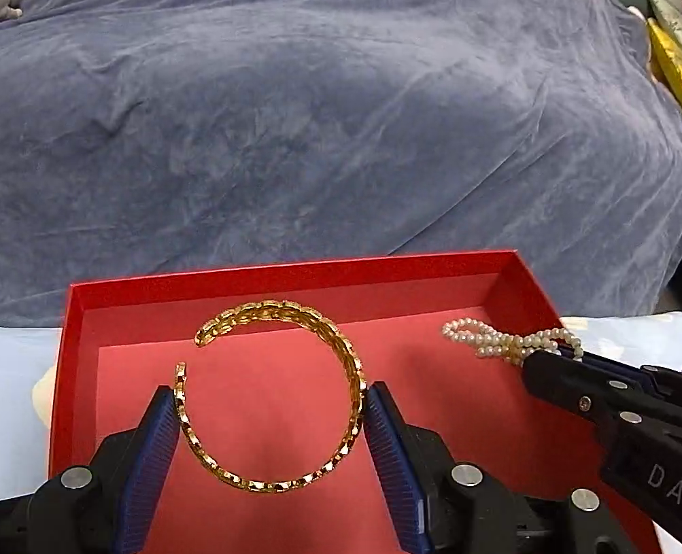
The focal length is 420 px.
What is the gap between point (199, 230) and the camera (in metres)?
0.639

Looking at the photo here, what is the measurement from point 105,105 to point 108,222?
19.8 cm

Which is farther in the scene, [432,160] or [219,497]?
[432,160]

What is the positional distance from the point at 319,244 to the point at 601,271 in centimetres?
63.5

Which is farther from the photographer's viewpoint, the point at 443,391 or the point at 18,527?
the point at 443,391

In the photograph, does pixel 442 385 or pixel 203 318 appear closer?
pixel 203 318

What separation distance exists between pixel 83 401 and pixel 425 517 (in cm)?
15.2

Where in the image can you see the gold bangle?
(273, 399)

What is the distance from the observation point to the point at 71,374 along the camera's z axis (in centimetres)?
14.4

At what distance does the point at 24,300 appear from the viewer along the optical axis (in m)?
0.629

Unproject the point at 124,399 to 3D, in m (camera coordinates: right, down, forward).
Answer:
(-0.102, 0.059, 0.176)

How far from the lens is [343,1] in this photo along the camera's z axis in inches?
30.02

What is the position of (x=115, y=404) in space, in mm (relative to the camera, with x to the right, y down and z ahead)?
(-105, 61, 173)

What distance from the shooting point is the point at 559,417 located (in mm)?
202

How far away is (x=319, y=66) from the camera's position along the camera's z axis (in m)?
0.562

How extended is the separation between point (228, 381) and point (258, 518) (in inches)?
2.73

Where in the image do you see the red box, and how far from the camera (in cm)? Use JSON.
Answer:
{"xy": [286, 270], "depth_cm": 19.4}

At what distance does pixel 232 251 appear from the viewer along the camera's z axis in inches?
26.14

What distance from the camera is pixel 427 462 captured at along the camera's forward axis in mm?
83
